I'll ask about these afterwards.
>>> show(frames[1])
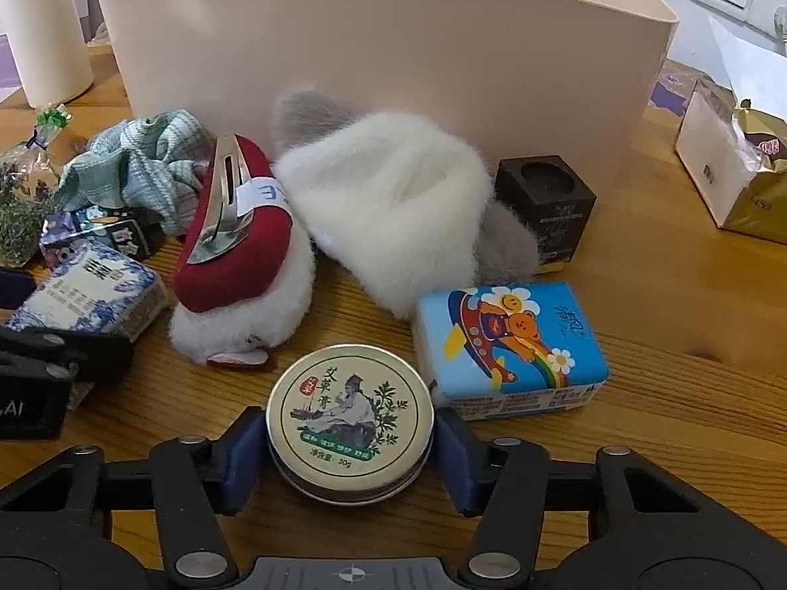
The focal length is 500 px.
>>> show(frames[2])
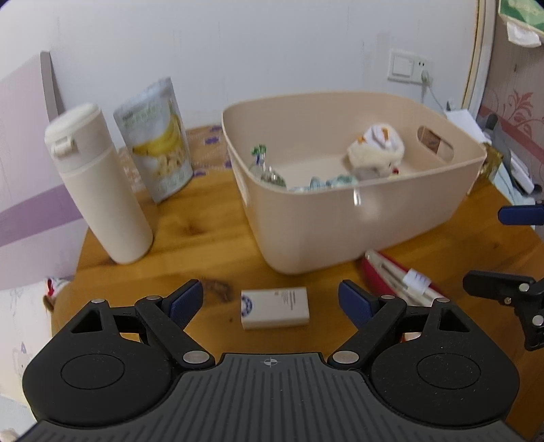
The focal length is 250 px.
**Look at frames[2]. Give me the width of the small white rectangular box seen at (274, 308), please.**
About 3.6 centimetres.

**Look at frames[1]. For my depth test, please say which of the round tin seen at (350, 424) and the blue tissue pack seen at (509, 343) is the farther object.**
The blue tissue pack.

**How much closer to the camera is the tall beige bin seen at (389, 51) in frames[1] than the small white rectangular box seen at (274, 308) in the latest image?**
3.2 centimetres.

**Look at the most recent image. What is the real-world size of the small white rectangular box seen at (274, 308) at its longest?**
About 6.0 centimetres.

